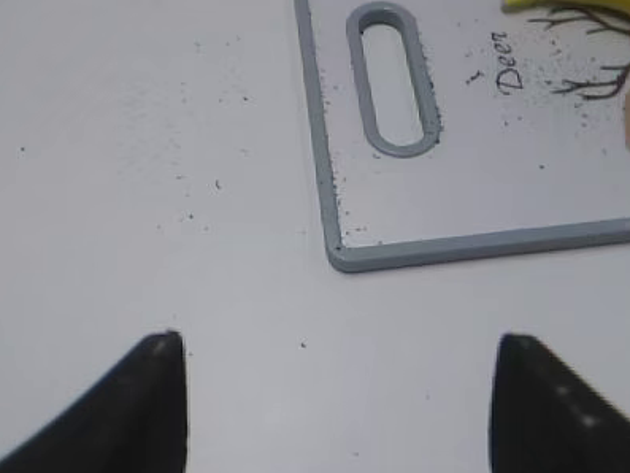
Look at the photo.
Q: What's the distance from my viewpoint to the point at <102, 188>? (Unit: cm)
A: ~39.8 centimeters.
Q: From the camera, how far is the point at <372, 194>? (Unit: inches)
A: ~15.3 inches.
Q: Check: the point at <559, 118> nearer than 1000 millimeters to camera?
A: Yes.
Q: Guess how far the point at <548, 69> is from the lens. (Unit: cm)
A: ~42.3 centimeters.
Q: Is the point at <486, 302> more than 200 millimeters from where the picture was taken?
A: Yes.
